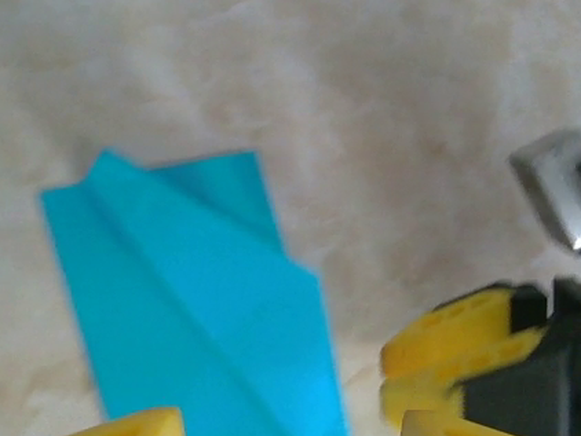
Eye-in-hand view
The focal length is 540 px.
Looking at this photo, is point (179, 74) or point (485, 403) farther from where the picture was taken?
Answer: Point (179, 74)
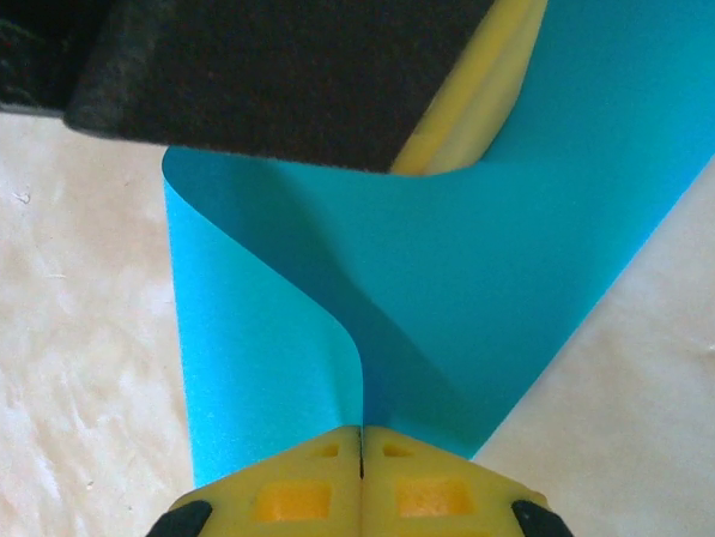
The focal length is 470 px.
Looking at this photo, is point (20, 511) or point (573, 329) farther from where the picture was taken?
Answer: Point (20, 511)
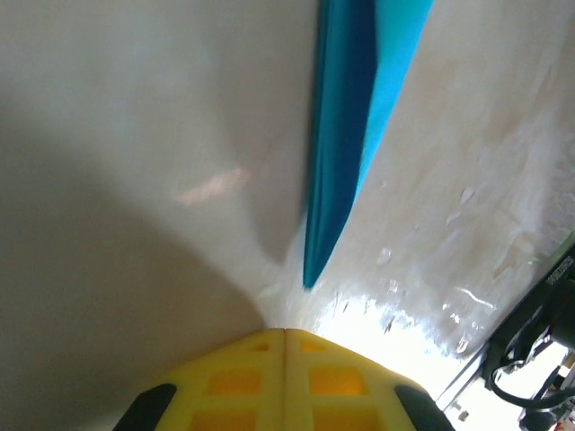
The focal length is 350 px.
Looking at this photo, is point (540, 74) or point (123, 148) farther from where the picture was taken?
Answer: Point (540, 74)
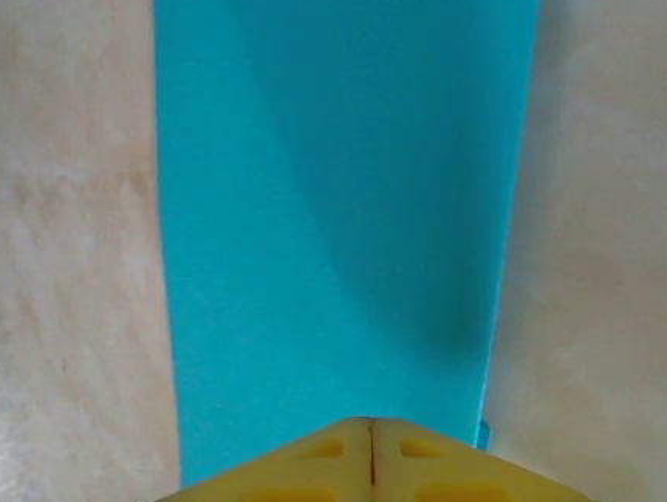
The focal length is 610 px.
Looking at this photo, is point (6, 56) or point (141, 202) farther from where the picture was taken?
Answer: Point (6, 56)
